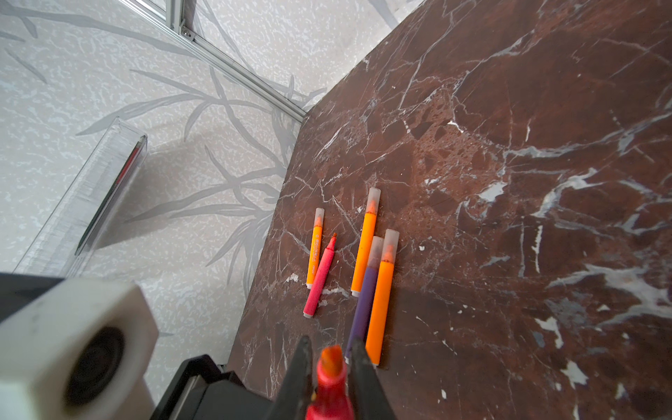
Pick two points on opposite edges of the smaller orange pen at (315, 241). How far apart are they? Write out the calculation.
Real size ≈ 13.4 cm
Opposite edges: (310, 289), (320, 208)
Apparent size = √((320 − 310)² + (289 − 208)²) = 82 px
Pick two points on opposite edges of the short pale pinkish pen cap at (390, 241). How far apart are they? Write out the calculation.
Real size ≈ 3.4 cm
Opposite edges: (387, 261), (392, 230)
Apparent size = √((392 − 387)² + (261 − 230)²) = 31 px
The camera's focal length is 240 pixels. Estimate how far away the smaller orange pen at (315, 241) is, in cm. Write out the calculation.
Distance from the camera = focal length × real size / apparent size = 240 × 13.4 / 82 = 39.2 cm
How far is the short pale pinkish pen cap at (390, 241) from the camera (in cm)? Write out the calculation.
Distance from the camera = focal length × real size / apparent size = 240 × 3.4 / 31 = 26.3 cm
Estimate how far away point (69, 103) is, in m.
0.51
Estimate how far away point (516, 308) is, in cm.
16.4
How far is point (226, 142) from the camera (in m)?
0.68
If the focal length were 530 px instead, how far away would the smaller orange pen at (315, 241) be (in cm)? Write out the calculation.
Distance from the camera = focal length × real size / apparent size = 530 × 13.4 / 82 = 86.6 cm
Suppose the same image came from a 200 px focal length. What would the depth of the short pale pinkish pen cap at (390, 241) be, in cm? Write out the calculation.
Distance from the camera = focal length × real size / apparent size = 200 × 3.4 / 31 = 21.9 cm
